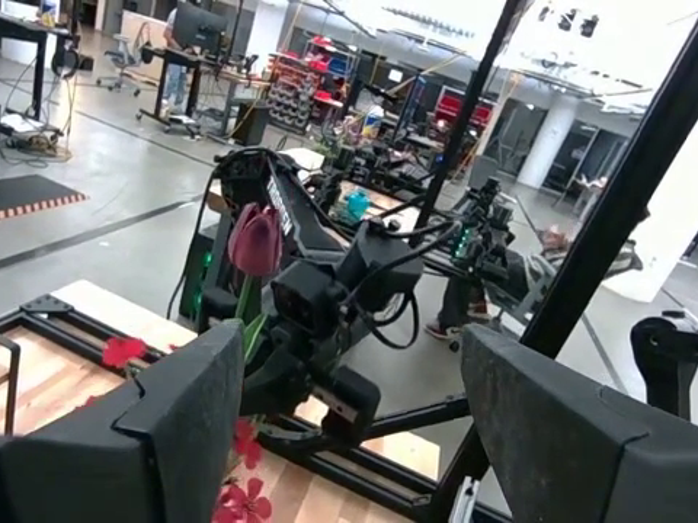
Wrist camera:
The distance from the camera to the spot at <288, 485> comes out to 2.1 feet.
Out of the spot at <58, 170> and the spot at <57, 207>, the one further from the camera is the spot at <58, 170>.
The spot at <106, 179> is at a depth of 11.9 feet.
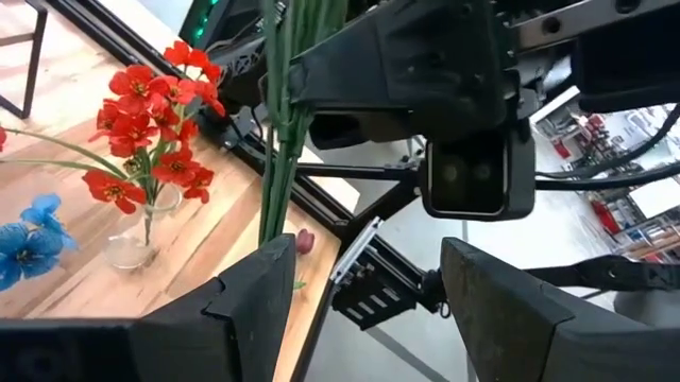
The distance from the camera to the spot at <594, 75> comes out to 0.4 feet.
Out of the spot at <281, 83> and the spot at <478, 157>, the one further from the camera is the spot at <478, 157>.
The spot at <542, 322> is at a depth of 0.2 feet.
